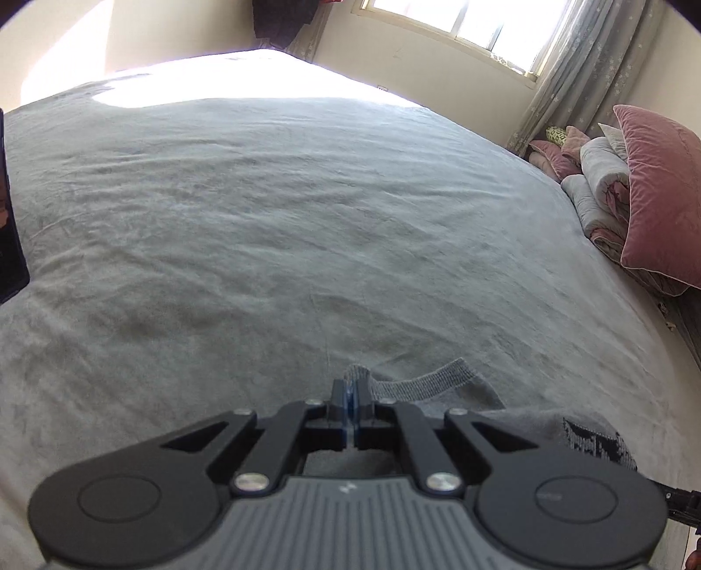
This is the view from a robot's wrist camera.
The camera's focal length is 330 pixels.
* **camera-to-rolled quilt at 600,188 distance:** 0.727 m
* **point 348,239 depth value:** 0.344 m
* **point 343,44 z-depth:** 1.814 m
